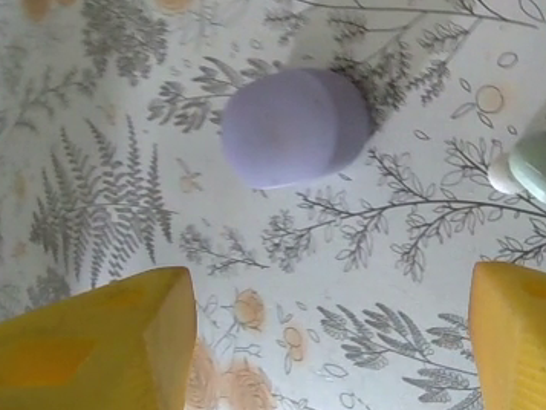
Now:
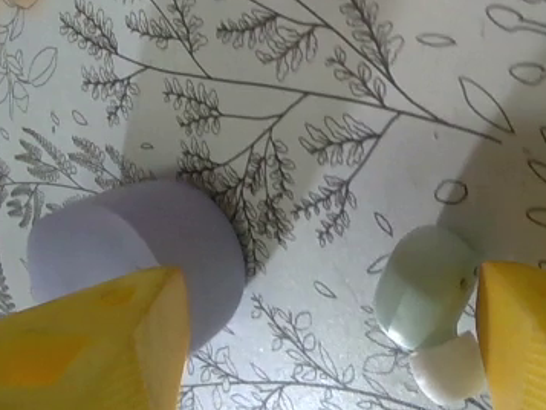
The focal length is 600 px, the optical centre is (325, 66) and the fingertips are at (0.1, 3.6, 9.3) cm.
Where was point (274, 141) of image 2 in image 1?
[400, 42]
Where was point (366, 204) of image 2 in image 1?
[455, 74]
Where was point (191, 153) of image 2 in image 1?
[340, 58]
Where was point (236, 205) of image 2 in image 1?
[367, 88]
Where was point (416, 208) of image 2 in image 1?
[486, 72]
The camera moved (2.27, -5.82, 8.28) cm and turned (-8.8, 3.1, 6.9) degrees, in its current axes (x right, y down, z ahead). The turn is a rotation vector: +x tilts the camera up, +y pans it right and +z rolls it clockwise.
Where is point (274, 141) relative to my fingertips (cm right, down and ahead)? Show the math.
Same point in image 1: (400, 42)
Lens distortion: small
With the camera's turn undone = (400, 42) rotated by (8.8, -3.1, -6.9) degrees = (359, -58)
Shift in y = -58 - 141 = -199 px
Pixels from centre = -58 - 66 = -124 px
Depth = (focal length * move down - pixels from centre * move ahead) / shift = (600 * (-5.82) - (-124) * 8.28) / (-199) = (-3492 - (-1026.72)) / (-199) = -2465.28 / (-199) = 12.4 cm
Right of the camera = (x - centre x) * depth / focal length = (274 - 325) * 12.4 / 600 = -1.1 cm
Down from the camera = (y - centre y) * depth / focal length = (141 - 66) * 12.4 / 600 = 1.6 cm
Offset = (right, down, depth) - fingertips = (-1.1, 1.6, 12.4) - (0.1, 3.6, 9.3) = (-1.2, -2.0, 3.1) cm
Is that point where the fingertips would close? no
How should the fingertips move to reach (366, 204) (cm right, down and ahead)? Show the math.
Same point in image 1: (455, 74)
Lens distortion: small
With the camera's turn undone = (455, 74) rotated by (8.8, -3.1, -6.9) degrees = (417, -32)
Shift in y = -32 - 204 = -236 px
Pixels from centre = -32 - 66 = -98 px
Depth = (focal length * move down - pixels from centre * move ahead) / shift = (600 * (-5.82) - (-98) * 8.28) / (-236) = (-3492 - (-811.44)) / (-236) = -2680.56 / (-236) = 11.4 cm
Right of the camera = (x - centre x) * depth / focal length = (366 - 325) * 11.4 / 600 = 0.8 cm
Down from the camera = (y - centre y) * depth / focal length = (204 - 66) * 11.4 / 600 = 2.6 cm
Offset = (right, down, depth) - fingertips = (0.8, 2.6, 11.4) - (0.1, 3.6, 9.3) = (0.7, -1.0, 2.1) cm
Is that point where the fingertips would close? no
